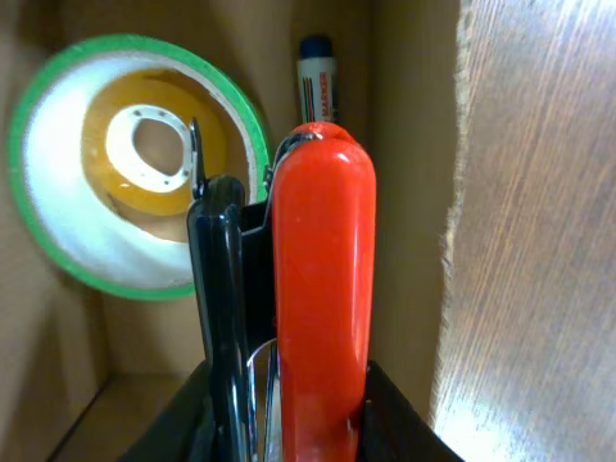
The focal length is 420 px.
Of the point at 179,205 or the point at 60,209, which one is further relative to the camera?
the point at 179,205

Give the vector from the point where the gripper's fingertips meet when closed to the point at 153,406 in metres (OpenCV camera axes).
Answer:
(-0.072, 0.052, 0.106)

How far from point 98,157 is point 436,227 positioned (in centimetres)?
13.7

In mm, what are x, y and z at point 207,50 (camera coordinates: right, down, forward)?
(-43, -76, 174)

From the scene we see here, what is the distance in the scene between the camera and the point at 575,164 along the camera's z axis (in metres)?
0.191

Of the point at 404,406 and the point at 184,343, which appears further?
the point at 184,343

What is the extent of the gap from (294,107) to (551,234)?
0.134 metres

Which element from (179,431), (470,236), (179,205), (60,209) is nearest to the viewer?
(179,431)

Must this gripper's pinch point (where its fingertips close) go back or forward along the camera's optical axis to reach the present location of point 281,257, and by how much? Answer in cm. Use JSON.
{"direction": "back", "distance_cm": 2.8}

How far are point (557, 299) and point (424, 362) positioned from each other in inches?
5.07

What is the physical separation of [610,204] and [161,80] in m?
0.205

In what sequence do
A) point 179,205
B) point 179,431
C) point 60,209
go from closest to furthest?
point 179,431 < point 60,209 < point 179,205

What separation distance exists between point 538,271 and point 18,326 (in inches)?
8.92

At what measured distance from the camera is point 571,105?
0.604ft

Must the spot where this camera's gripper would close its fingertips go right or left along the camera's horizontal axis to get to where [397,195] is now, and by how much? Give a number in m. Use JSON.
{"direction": "right", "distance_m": 0.036}

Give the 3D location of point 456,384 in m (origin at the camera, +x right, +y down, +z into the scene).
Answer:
(0.078, 0.081, 0.222)

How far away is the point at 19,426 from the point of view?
152mm

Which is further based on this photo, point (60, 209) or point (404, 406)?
point (60, 209)

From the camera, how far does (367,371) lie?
0.277 feet

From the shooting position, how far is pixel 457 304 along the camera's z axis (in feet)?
0.688

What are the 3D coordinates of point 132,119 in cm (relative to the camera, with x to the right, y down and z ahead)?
(-7.2, -4.6, 16.8)

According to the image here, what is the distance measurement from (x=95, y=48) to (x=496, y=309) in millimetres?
205

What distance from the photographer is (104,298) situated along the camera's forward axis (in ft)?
0.667

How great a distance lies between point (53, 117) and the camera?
13.9cm

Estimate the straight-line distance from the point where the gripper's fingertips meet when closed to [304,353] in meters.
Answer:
0.026

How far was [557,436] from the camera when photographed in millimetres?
233

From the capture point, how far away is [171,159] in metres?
0.179
